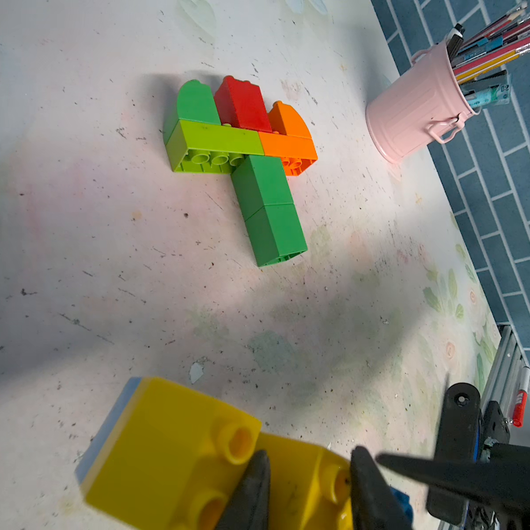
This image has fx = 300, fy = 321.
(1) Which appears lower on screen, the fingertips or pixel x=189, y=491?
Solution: Pixel x=189, y=491
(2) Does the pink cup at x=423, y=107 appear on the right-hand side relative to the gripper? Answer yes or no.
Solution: Yes
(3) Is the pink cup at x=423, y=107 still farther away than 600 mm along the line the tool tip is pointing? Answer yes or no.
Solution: No
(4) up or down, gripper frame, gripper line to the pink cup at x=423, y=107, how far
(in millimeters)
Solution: up: 105
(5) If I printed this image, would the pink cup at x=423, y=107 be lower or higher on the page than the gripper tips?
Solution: Higher
